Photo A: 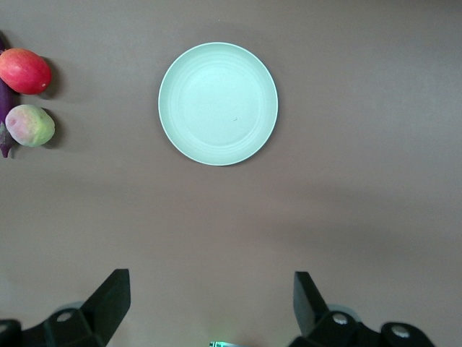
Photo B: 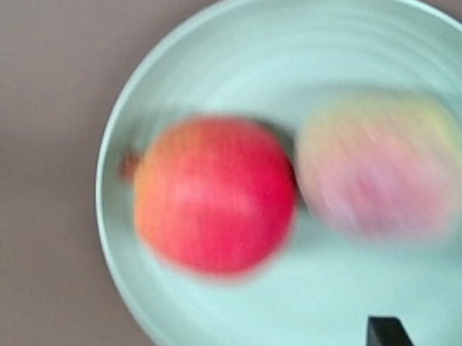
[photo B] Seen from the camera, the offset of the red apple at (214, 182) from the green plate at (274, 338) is 32 mm to the left, 96 mm up and 72 mm back.
